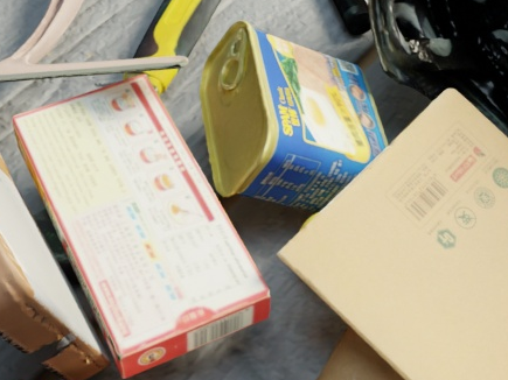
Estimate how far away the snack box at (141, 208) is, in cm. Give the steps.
Endpoints: (88, 92), (201, 346)
True span ≈ 14.1 cm
Apparent span = √((201 − 88)² + (346 − 92)²) = 278 px
Focal length ≈ 1070 px
Distance = focal length × true span ÷ apparent span = 1070 × 14.1 ÷ 278 = 54.3 cm
